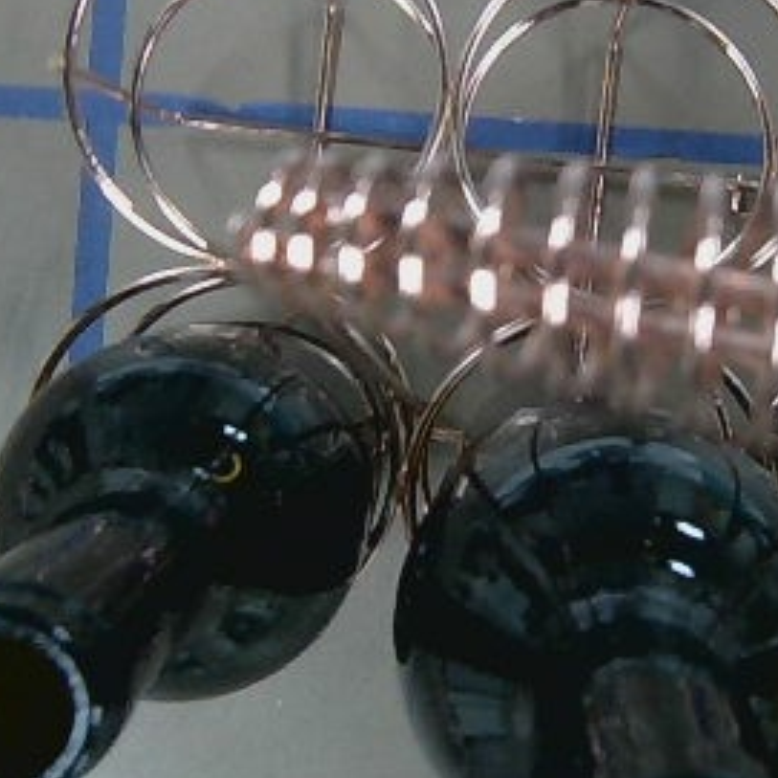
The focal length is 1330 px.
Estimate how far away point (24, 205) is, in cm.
40.6
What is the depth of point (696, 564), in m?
0.190
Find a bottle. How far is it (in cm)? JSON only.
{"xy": [190, 489], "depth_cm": 21.9}
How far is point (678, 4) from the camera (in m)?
0.415
